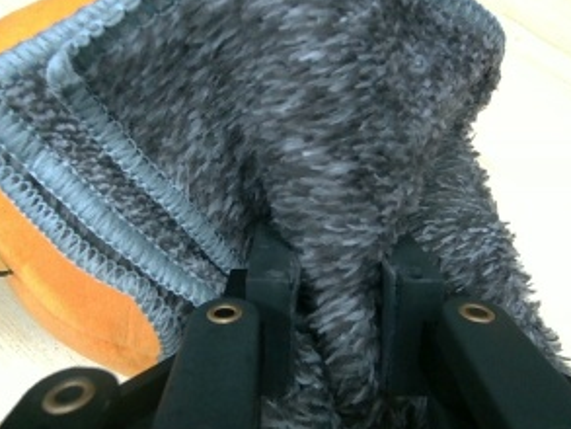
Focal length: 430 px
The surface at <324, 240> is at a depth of 8 centimetres.
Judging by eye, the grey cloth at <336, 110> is 8 centimetres from the camera.
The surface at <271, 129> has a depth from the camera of 9 centimetres.
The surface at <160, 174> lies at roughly 9 centimetres from the camera.
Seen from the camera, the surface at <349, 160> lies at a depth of 8 centimetres.
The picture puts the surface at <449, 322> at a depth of 7 centimetres.
